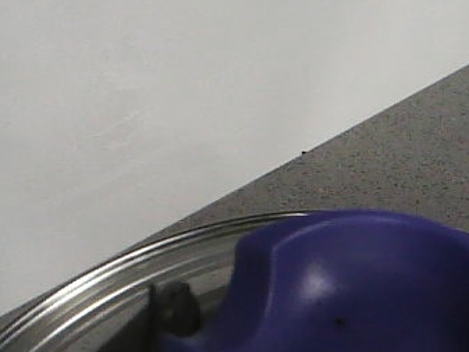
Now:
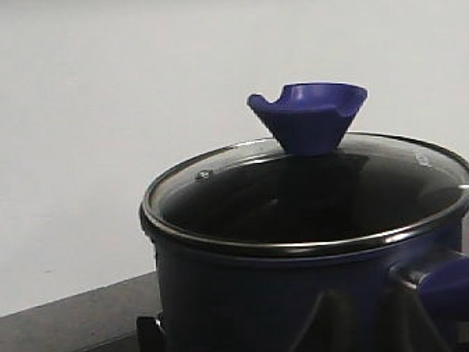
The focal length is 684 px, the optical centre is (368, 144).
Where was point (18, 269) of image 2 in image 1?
out of view
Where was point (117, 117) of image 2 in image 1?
out of view
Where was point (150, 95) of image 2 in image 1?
out of view
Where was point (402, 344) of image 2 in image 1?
on the gripper
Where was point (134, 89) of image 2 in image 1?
out of view
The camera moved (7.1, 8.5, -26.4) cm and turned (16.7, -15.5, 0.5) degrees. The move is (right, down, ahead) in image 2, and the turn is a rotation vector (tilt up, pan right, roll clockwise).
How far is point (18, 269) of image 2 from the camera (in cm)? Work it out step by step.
Same point in image 1: out of view, so can't triangulate
Depth ≈ 53.8 cm
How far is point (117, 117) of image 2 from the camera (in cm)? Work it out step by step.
Same point in image 1: out of view, so can't triangulate
Depth ≈ 55.6 cm
